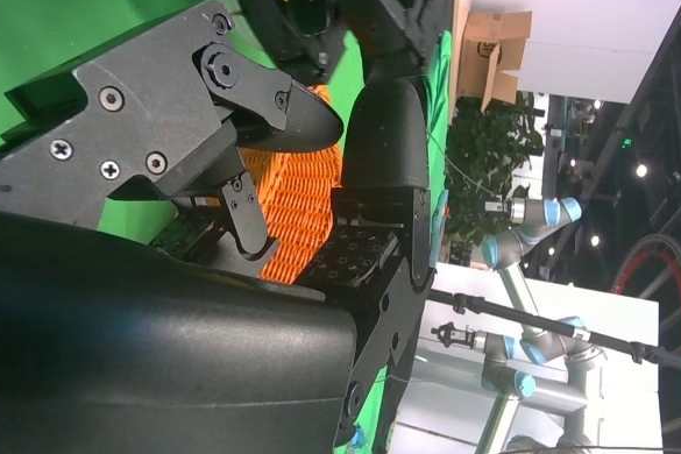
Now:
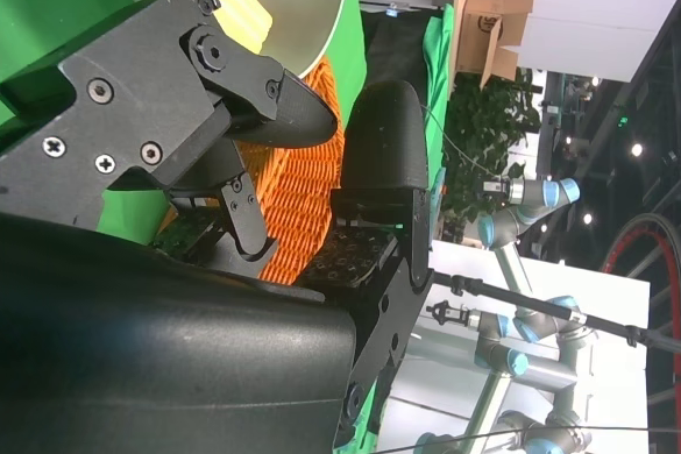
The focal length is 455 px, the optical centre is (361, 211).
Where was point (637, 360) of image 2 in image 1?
[648, 382]
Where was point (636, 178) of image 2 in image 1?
[642, 199]
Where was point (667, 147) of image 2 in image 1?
[672, 167]
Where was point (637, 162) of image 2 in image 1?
[642, 183]
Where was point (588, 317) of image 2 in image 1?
[592, 334]
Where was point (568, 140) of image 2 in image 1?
[573, 162]
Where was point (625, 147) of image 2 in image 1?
[630, 168]
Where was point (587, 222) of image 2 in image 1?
[594, 244]
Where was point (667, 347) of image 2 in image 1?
[676, 365]
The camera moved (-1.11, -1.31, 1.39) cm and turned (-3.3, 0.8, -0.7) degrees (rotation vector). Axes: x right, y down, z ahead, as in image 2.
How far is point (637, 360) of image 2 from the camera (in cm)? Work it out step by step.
Same point in image 1: (648, 382)
Lens distortion: small
Corrected for the turn = (648, 382) rotated by (3.3, -0.8, 0.7) degrees = (632, 355)
Shift in x = 632 - 637 = -5 px, too small to triangulate
Estimated depth: about 188.0 cm
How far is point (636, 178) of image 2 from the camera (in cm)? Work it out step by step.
Same point in image 1: (642, 199)
Lens distortion: small
Corrected for the turn = (642, 199) rotated by (3.3, -0.8, 0.7) degrees = (634, 176)
Shift in x = 634 - 636 = -2 px, too small to triangulate
Estimated depth: about 530.4 cm
